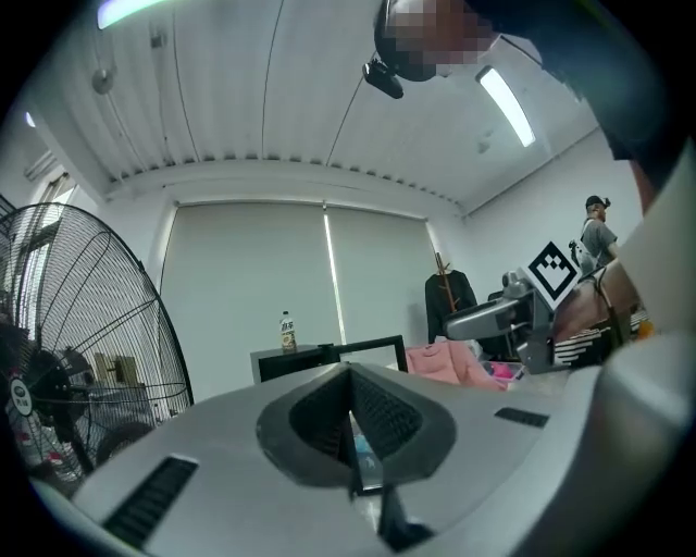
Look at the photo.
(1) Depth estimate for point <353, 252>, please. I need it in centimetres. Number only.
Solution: 198.8
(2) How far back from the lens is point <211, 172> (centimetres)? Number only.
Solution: 131.5
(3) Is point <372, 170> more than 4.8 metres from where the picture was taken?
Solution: No.
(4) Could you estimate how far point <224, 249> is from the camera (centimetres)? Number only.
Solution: 145.6
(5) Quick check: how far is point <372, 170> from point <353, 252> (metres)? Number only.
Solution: 1.214
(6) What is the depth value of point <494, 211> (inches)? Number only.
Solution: 95.4
